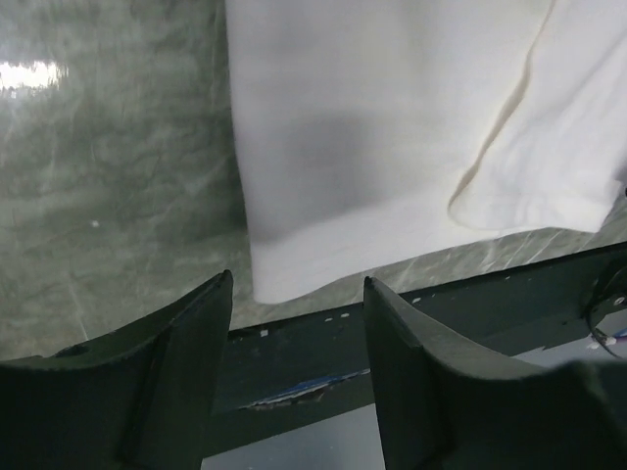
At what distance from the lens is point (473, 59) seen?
163 mm

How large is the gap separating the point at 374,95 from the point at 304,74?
0.107 ft

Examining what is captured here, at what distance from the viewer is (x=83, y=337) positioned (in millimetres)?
180

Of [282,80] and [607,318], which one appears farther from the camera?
[607,318]

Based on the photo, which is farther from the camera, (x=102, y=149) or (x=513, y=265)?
(x=513, y=265)

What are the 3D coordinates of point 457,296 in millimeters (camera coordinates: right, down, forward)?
(102, 41, 269)

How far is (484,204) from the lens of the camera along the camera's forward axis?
203mm

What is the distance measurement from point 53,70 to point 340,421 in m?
0.317

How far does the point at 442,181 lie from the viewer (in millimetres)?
198

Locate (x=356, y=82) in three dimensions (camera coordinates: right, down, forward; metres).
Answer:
(0.017, -0.062, 0.152)

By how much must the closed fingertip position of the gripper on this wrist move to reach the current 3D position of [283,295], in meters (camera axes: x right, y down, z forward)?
(-0.008, 0.011, 0.042)

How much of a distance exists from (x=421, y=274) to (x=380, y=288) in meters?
0.125

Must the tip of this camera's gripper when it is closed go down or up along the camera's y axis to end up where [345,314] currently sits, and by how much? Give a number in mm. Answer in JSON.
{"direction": "down", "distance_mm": 30}

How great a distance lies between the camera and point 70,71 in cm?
11.7

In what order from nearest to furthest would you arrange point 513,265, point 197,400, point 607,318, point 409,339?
point 409,339
point 197,400
point 513,265
point 607,318

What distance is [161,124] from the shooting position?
0.446 feet

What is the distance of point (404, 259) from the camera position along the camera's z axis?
0.718ft

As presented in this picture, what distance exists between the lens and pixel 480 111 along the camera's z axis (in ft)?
0.585

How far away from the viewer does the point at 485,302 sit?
0.944 ft

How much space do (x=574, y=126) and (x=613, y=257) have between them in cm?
17.5

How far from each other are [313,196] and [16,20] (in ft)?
0.386

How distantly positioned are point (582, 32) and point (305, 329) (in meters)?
0.206

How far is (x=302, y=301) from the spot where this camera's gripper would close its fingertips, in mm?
72

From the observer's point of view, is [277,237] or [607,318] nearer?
[277,237]

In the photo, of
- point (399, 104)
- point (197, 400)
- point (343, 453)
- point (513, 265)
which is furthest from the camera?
point (343, 453)

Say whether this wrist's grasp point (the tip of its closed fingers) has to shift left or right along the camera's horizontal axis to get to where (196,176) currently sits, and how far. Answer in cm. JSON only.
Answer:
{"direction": "left", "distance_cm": 4.0}

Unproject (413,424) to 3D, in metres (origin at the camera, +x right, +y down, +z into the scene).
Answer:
(0.020, 0.037, 0.076)
